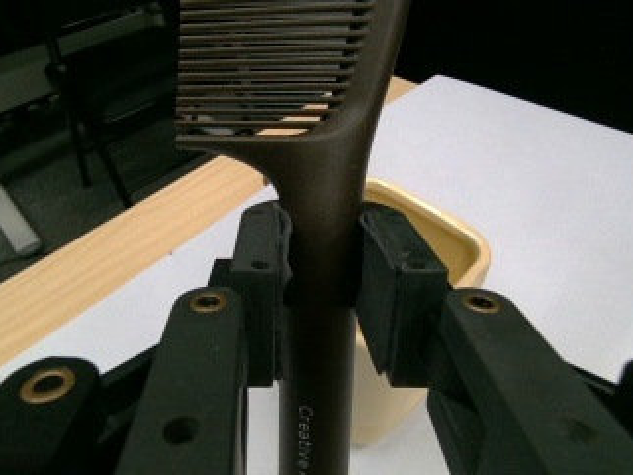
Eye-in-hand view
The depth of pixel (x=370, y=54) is 4 in.
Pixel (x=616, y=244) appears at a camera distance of 13 in.
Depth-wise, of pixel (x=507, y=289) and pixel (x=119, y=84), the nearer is pixel (x=507, y=289).
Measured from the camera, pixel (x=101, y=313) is 12 in away.
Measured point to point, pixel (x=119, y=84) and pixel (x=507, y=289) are 39 in apart.
